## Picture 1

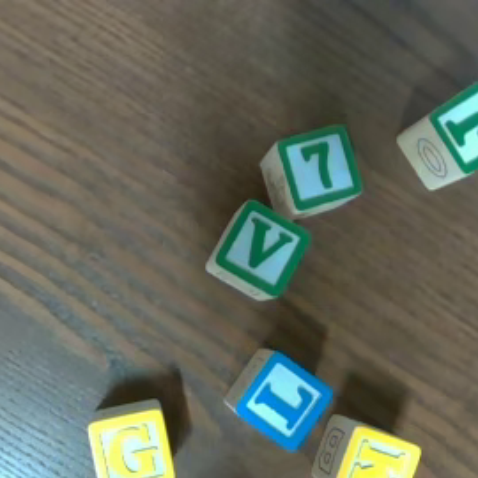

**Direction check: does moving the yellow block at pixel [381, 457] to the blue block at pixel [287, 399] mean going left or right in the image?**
left

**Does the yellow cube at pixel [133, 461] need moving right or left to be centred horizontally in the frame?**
right

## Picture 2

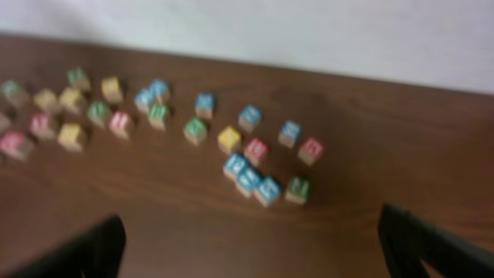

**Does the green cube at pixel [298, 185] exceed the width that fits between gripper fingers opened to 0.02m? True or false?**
True.

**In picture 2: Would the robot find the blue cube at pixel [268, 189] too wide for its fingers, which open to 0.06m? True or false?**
False.

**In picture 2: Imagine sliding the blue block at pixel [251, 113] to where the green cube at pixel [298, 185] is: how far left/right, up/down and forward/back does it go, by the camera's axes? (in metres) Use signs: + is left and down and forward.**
(-0.075, +0.123, -0.069)

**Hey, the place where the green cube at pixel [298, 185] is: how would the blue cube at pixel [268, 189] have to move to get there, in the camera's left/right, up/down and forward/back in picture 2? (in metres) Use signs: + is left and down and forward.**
(-0.050, -0.005, +0.004)

